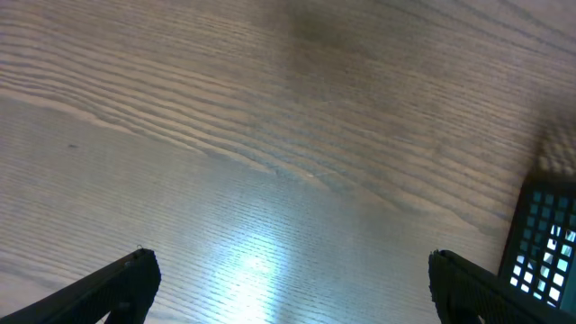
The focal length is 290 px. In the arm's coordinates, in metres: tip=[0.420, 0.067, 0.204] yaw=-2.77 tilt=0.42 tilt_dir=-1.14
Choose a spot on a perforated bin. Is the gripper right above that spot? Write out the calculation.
Perforated bin: at (544, 247)
Going straight down, the gripper lands at: (294, 188)
Gap right in the picture ≈ 0.234 m
Gap up in the picture ≈ -0.048 m
Picture right, in the arm's axes = (cos(yaw), sin(yaw)) = (cos(-2.77), sin(-2.77)) = (-0.932, -0.363)
Picture up, in the arm's axes = (-sin(yaw), cos(yaw)) = (0.363, -0.932)
Move = gap right · picture right + gap up · picture up = 0.234 · (-0.932, -0.363) + (-0.048) · (0.363, -0.932) = (-0.236, -0.040) m
Target = tip + move = (0.420, 0.067) + (-0.236, -0.040) = (0.184, 0.027) m
Length of the move = √((-0.236)² + (-0.040)²) = 0.239 m
Lined up (within 0.02 m)? 0.239 ≥ 0.02, so no
